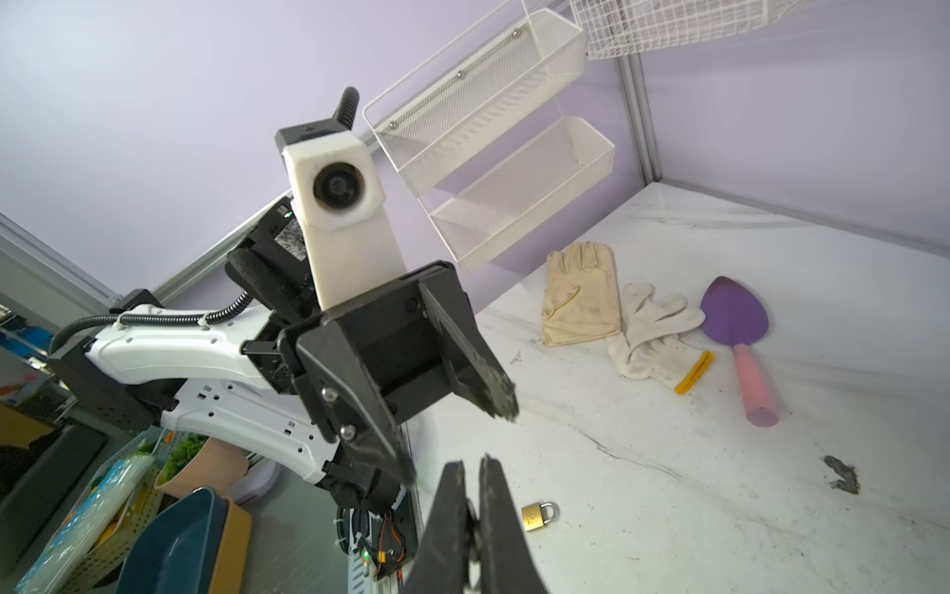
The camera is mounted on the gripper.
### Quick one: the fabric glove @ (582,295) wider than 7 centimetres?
yes

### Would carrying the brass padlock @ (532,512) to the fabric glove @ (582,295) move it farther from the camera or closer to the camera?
farther

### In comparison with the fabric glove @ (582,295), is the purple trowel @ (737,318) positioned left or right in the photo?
right

